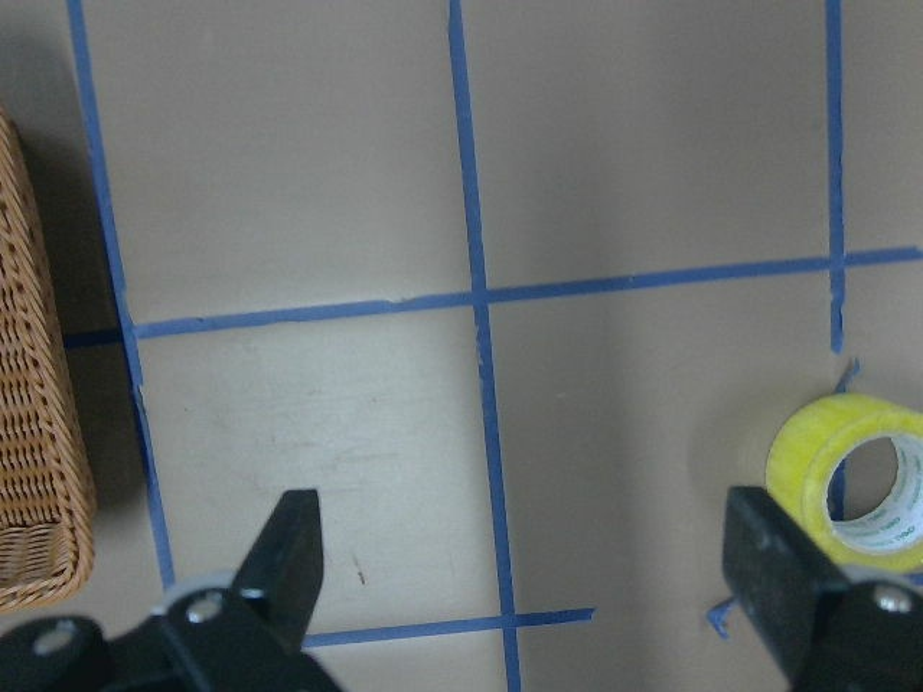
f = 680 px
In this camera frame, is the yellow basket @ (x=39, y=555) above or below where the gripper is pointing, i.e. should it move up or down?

That's a move down.

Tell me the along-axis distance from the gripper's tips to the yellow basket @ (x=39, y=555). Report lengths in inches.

9.3 inches.

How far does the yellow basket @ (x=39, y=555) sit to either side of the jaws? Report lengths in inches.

Should be 11.6 inches to the left.

